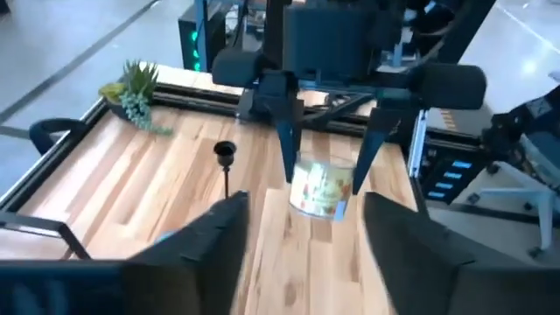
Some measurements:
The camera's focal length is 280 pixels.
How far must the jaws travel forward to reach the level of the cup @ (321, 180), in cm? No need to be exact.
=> 10 cm
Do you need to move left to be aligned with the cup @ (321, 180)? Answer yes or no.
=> no
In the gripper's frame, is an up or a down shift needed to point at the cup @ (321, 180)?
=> down
